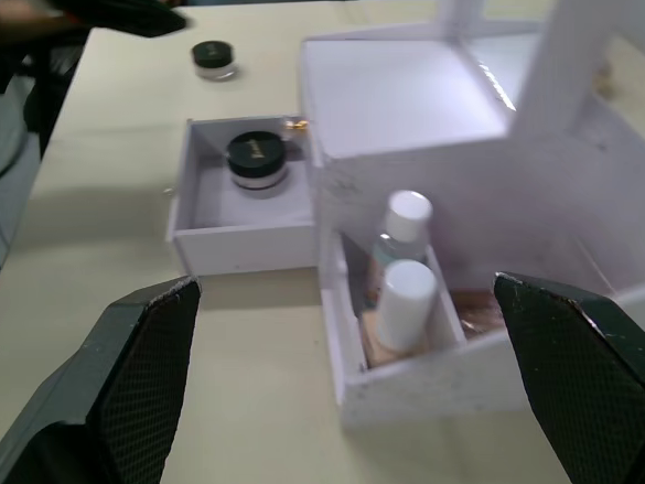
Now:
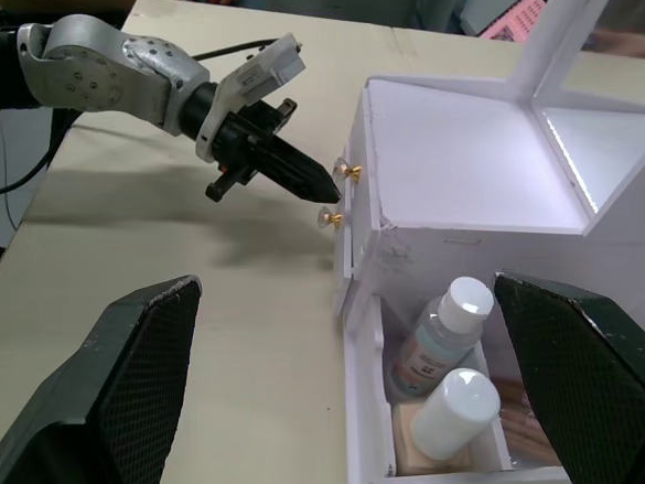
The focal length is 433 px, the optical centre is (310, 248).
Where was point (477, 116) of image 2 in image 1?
[407, 57]
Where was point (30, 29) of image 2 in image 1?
moved
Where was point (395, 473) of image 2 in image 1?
[366, 369]
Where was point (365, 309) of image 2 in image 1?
[329, 246]
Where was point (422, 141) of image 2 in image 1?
[356, 86]
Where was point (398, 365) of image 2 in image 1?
[368, 292]
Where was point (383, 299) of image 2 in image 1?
[343, 234]
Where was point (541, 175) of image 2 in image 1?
[469, 97]
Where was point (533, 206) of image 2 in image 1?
[460, 123]
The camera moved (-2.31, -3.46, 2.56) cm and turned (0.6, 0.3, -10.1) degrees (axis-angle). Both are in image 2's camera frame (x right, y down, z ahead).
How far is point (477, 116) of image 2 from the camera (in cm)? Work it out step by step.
Match in image 1: (407, 57)
Lens distortion: small
With the camera's turn undone = (407, 57) rotated by (-0.6, -0.3, 10.1) degrees = (436, 82)
Shift in x = 436 - 477 = -41 px
Pixels from centre = 436 - 310 = 126 px
Depth = (focal length × move right - pixels from centre × move ahead) / shift = (433 × (-2.31) - 126 × 2.56) / (-41) = (-1000.23 - 322.56) / (-41) = -1322.79 / (-41) = 32.3 cm
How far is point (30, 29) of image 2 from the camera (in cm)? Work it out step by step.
Match in image 1: it moved, so can't triangulate
Estimated depth ≈ 30.0 cm
